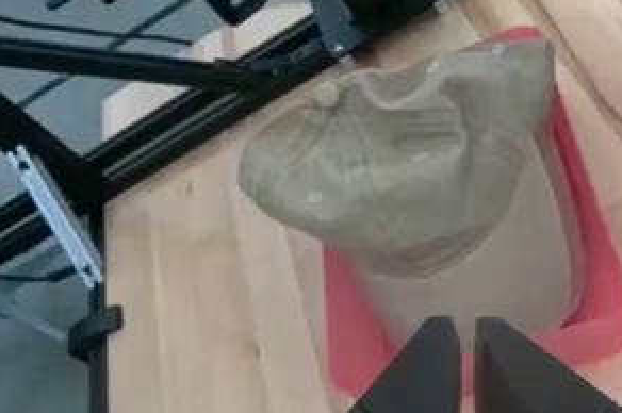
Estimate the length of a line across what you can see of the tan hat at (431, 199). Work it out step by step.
Actual span ≈ 18.0 cm
Edge pixels: (282, 221), (564, 180)
Span in the image = √((564 − 282)² + (221 − 180)²) = 285 px
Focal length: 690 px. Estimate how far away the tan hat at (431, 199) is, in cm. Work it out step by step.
Depth = focal length × actual span ÷ span in the image = 690 × 18.0 ÷ 285 = 43.6 cm
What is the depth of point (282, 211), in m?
0.426
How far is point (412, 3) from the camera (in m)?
0.668
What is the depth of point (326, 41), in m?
0.682
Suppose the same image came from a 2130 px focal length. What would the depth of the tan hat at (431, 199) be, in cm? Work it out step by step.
Depth = focal length × actual span ÷ span in the image = 2130 × 18.0 ÷ 285 = 134.5 cm
